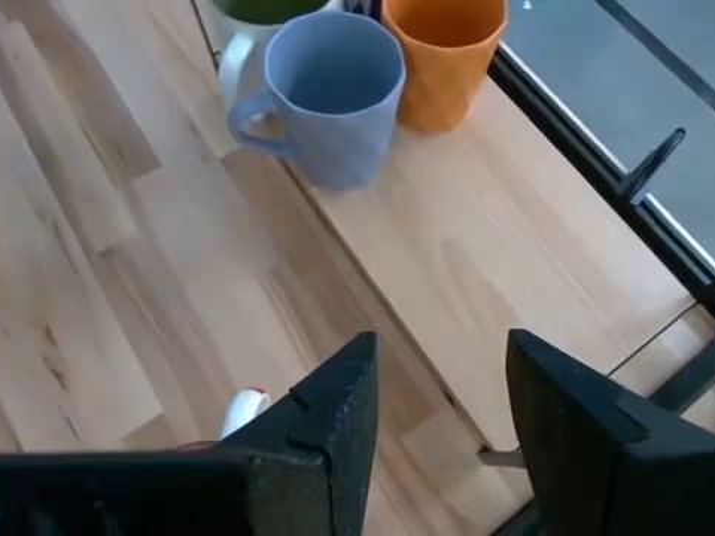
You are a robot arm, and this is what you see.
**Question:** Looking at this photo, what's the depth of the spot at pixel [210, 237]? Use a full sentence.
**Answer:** The camera depth at the spot at pixel [210, 237] is 415 millimetres.

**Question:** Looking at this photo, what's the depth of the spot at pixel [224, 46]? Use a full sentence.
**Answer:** The camera depth at the spot at pixel [224, 46] is 359 millimetres.

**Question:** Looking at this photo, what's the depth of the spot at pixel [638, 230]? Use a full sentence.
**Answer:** The camera depth at the spot at pixel [638, 230] is 409 millimetres.

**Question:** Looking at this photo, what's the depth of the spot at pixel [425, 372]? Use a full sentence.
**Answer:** The camera depth at the spot at pixel [425, 372] is 371 millimetres.

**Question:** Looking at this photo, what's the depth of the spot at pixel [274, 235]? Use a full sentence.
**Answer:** The camera depth at the spot at pixel [274, 235] is 416 millimetres.

